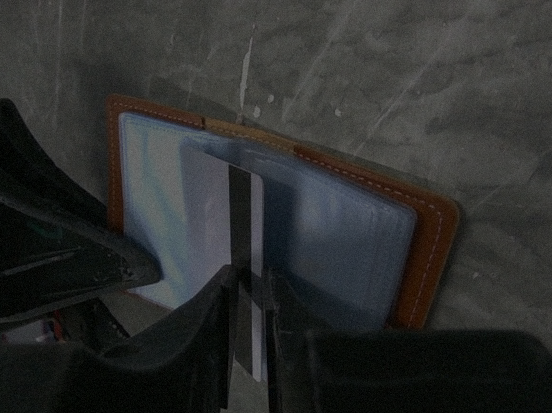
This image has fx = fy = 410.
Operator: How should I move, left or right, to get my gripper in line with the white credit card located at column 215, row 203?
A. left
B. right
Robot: A
